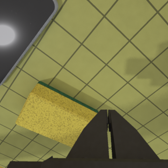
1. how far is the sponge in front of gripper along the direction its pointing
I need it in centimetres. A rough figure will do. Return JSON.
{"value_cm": 3}
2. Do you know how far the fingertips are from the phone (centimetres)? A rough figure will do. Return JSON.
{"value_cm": 14}
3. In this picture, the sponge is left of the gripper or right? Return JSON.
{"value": "left"}
